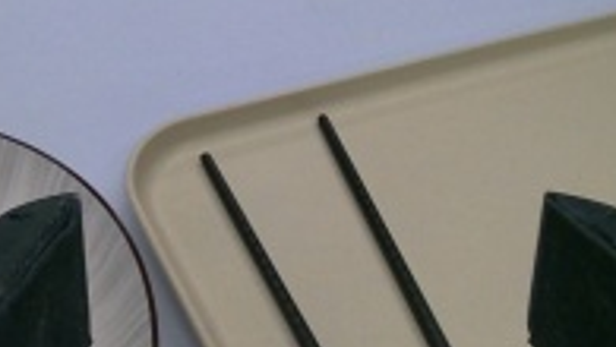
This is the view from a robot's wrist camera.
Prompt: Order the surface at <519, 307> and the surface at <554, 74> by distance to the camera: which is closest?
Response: surface at <519, 307>

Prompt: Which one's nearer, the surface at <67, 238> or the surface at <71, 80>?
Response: surface at <67, 238>

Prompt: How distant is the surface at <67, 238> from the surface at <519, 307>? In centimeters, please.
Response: 18.4

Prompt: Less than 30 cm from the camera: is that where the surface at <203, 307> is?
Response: Yes.

